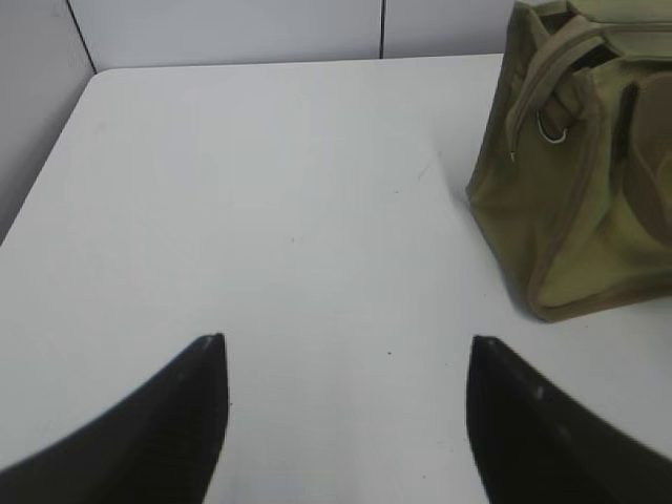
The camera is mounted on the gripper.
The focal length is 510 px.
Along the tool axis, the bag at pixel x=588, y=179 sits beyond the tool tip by 22.0 cm.
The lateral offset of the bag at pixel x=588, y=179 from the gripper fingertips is 15.6 cm right.
